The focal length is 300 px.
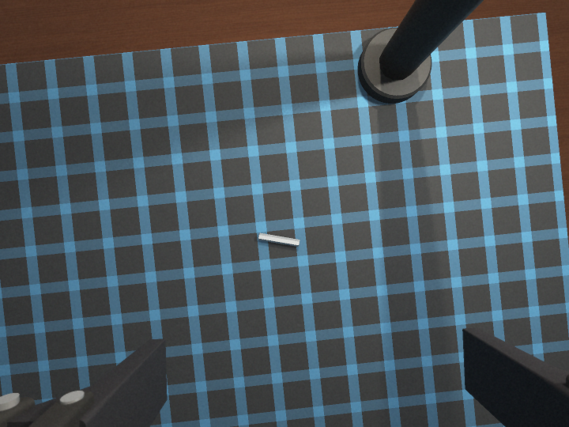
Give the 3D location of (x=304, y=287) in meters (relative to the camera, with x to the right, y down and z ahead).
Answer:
(0.026, 0.097, 0.398)

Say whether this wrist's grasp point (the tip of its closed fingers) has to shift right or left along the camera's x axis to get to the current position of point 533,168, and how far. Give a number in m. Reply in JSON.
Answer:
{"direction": "right", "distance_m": 0.320}

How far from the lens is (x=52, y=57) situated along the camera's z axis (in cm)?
111.5

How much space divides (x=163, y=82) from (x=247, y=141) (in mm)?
134

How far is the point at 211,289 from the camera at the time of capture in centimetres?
39.6

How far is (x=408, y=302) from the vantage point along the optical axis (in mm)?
400

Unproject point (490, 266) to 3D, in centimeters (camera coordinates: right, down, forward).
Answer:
(27.3, 7.1, 40.1)

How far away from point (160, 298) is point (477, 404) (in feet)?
1.45

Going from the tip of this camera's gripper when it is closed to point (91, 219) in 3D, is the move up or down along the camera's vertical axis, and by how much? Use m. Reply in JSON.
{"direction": "up", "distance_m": 0.048}

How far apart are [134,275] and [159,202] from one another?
0.10 metres

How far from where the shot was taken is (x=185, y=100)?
394 millimetres

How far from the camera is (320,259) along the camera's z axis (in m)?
0.40

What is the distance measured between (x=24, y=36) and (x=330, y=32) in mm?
1131

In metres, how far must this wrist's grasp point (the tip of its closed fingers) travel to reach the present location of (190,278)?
0.32

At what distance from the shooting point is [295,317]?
15.65 inches

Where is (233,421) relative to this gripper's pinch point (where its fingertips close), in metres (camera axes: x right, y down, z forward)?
(-0.078, 0.218, 0.286)

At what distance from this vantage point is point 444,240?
0.40 m

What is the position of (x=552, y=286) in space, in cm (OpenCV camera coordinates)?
(35.6, 9.7, 40.3)

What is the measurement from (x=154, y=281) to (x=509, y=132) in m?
0.51

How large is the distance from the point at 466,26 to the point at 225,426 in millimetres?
615

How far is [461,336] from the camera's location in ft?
1.32

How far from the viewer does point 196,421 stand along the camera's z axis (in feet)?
1.30
